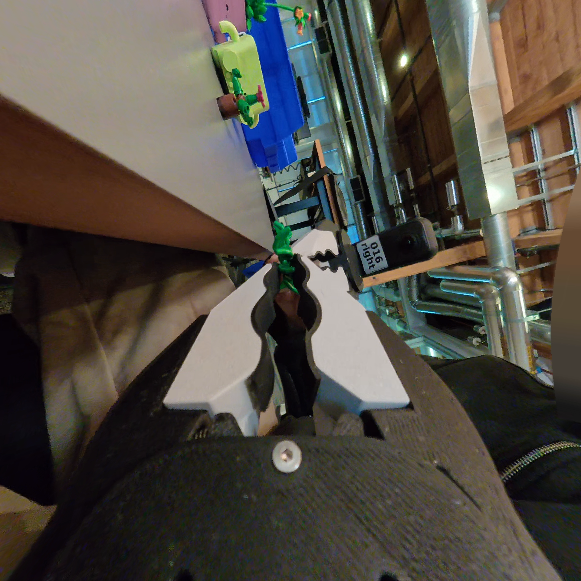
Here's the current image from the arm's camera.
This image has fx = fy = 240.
**Which object has the greater depth, the blue bin seen at (276, 103) or the lime build seen at (242, 59)?**
blue bin

**Is the surface at (528, 26) at less than 500 cm from the camera? Return a boolean.**
True

**please estimate depth for the surface at (494, 249)
Use cm. Just the number.**
245.5

**Is the surface at (195, 152) further back in the scene than the surface at (387, 139)? Return a boolean.**
False

**What's the z-distance of the surface at (289, 393) from the camera (cm)? Just the number.**
34.0

**Guess how far the surface at (70, 492) is from the lens. Use cm. Just the number.**
4.8

**Estimate how far from the lens the surface at (257, 346) is. Use cm. Just the number.**
8.0

